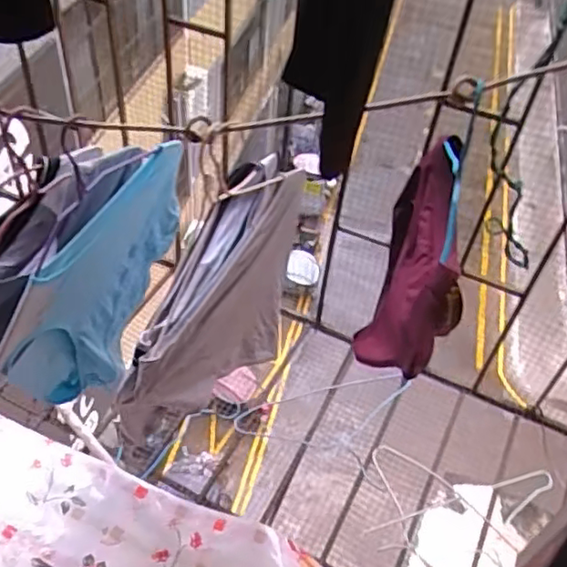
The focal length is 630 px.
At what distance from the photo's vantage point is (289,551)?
90.5cm

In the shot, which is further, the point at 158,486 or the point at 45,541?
the point at 158,486

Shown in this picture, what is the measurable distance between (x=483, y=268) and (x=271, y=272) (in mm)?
333

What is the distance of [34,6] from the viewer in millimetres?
535

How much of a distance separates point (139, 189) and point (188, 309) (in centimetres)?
18.2

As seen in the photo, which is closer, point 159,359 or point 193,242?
point 159,359

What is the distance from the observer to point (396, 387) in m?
1.190

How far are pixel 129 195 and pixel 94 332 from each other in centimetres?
18.3

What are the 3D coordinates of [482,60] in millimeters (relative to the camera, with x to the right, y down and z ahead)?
(263, -294, 863)

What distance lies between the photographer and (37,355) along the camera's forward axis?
745mm

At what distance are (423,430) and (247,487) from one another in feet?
1.112

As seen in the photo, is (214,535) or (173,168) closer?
(173,168)

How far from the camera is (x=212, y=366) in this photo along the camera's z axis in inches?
32.62

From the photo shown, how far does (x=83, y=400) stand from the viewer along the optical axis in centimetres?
105.7

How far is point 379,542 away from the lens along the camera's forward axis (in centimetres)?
100.7

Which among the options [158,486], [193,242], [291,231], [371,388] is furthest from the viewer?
[371,388]

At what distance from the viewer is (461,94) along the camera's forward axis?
0.653 m

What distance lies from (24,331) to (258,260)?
1.045ft

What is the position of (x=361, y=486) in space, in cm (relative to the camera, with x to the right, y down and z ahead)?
(13.2, 34.4, 107.0)

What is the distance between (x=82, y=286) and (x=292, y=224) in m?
0.318

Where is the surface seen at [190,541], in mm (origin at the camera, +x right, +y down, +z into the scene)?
(-140, 389, 938)

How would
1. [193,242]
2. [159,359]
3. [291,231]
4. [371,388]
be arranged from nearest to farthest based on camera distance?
[159,359], [193,242], [291,231], [371,388]

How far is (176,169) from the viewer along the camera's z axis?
0.847m
